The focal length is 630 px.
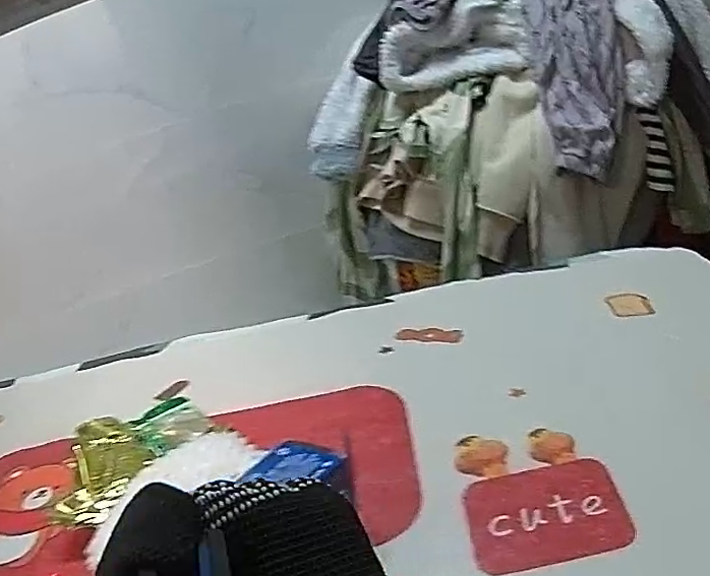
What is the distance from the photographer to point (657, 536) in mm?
295

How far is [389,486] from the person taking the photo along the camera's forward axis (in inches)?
15.00

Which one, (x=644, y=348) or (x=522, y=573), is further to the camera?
(x=644, y=348)

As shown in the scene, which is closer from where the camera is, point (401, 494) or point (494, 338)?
point (401, 494)

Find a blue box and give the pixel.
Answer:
[300,462]

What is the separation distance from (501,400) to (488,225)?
42.1cm

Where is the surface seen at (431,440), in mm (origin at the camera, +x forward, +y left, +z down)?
(417, -54, 100)

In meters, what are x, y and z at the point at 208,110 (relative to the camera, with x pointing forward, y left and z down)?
(1.211, 0.277, -0.365)

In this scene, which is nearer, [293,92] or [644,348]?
[644,348]

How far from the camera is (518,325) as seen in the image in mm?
538

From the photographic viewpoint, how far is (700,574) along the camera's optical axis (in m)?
0.27

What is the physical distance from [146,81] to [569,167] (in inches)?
32.12

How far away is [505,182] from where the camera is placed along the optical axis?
0.81m

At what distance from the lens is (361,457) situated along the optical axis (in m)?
0.41

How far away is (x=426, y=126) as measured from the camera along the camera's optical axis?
0.88 meters

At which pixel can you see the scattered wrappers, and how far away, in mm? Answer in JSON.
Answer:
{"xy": [117, 452], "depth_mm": 412}

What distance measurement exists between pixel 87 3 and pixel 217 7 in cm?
25.4

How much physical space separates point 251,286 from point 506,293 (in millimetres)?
822

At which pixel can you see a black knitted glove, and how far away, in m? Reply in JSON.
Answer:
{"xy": [310, 564], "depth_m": 0.125}

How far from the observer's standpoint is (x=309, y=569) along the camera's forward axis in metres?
0.12
